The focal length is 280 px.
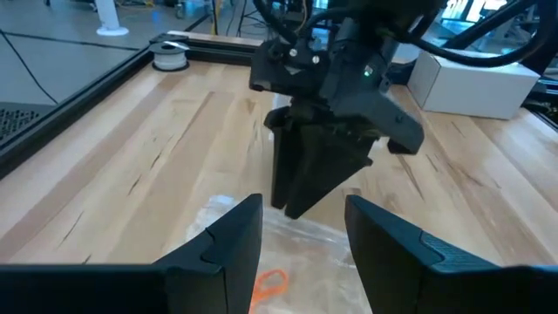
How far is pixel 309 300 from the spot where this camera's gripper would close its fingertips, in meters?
0.132

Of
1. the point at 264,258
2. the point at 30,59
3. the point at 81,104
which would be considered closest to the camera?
the point at 264,258

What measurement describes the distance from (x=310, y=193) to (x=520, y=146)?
38.8 centimetres

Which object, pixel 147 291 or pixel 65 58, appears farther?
pixel 65 58

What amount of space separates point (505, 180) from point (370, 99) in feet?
0.965

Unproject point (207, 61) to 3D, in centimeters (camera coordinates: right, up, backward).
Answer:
(-14.6, 19.6, -56.1)

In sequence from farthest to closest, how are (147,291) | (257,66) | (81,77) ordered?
(81,77) → (257,66) → (147,291)

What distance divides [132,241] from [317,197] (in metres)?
0.158

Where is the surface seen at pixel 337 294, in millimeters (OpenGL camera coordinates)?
(43, -103, -215)

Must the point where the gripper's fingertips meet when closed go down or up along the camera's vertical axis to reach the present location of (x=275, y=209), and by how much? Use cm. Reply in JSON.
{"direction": "down", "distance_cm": 3.0}

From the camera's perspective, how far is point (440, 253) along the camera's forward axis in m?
0.063

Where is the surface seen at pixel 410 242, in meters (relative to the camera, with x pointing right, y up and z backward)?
(0.031, -0.020, -0.068)

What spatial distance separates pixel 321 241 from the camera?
252mm

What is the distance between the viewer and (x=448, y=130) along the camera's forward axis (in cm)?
43.7

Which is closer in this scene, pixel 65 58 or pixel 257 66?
pixel 257 66

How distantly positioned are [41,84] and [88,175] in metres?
2.306

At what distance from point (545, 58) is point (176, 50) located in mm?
673

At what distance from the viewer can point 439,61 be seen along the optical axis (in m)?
0.446

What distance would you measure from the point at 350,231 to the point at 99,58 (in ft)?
9.652

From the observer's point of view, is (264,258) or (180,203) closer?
(264,258)

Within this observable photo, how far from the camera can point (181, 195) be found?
0.919 ft

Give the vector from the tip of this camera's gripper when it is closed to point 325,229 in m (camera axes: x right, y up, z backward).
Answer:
(0.031, -0.046, -0.154)

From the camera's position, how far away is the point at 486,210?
30.4 centimetres

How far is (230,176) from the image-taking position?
309mm

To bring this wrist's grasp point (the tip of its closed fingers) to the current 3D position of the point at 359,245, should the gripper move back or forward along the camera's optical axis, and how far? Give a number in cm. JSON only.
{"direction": "back", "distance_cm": 1.9}

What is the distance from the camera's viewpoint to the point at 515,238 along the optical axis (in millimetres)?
276

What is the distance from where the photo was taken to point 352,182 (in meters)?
0.320
